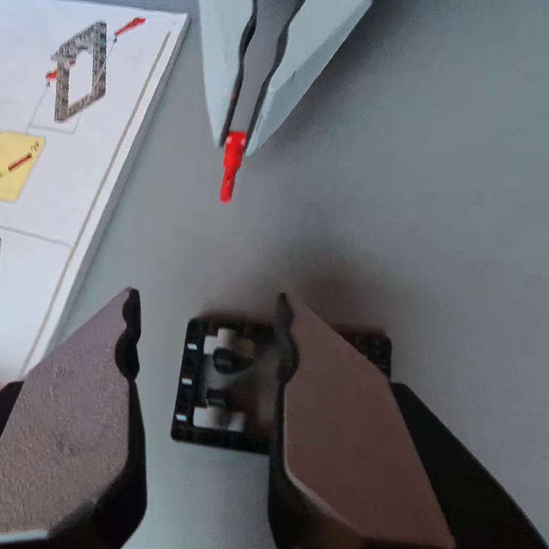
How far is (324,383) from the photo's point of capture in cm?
9.3

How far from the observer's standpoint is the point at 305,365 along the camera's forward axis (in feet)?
0.320

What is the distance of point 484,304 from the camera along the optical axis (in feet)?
0.643

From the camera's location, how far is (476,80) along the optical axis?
0.241m

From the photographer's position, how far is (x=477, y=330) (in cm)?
19.2

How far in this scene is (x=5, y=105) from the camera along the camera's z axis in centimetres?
23.6

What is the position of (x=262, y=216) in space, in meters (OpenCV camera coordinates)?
(-0.008, -0.026, 0.213)

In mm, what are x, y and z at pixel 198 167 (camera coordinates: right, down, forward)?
(-42, -54, 225)

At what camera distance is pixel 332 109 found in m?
0.236

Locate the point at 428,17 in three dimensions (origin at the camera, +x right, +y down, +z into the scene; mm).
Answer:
(76, -130, 257)

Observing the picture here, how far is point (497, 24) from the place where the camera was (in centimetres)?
25.4

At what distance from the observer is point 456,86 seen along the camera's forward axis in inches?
9.45
